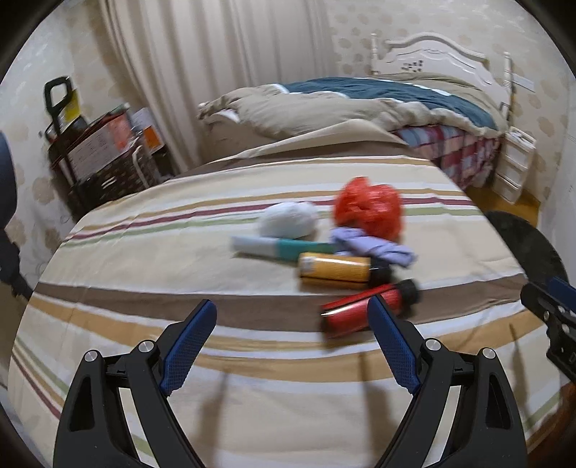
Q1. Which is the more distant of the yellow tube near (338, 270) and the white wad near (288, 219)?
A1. white wad

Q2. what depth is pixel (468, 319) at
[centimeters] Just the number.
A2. 12

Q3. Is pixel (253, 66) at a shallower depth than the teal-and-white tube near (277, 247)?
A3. no

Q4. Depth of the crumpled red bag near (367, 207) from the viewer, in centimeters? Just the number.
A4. 18

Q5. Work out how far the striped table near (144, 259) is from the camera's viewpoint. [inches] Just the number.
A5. 9

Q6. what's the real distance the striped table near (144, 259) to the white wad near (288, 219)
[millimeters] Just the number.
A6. 179

